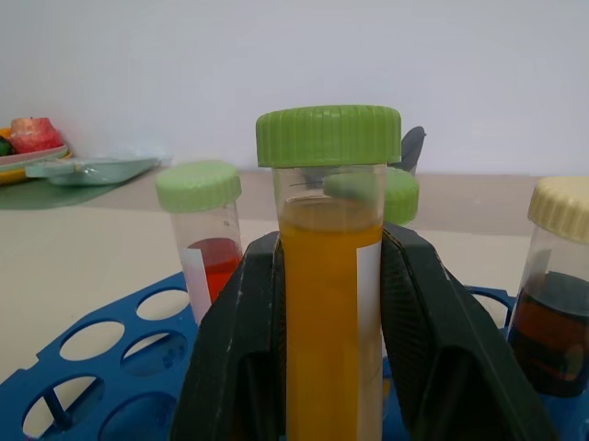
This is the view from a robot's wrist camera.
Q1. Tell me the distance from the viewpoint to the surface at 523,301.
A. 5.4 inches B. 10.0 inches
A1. A

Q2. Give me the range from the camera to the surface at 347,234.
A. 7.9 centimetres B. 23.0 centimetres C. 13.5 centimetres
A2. A

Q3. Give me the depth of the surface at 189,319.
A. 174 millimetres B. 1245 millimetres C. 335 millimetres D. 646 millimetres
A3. A

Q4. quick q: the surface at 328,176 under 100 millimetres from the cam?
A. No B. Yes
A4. B

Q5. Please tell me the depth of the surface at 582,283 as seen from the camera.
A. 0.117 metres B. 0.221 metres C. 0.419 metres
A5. A

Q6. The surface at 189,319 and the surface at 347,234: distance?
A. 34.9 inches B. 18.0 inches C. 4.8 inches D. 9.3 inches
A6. C

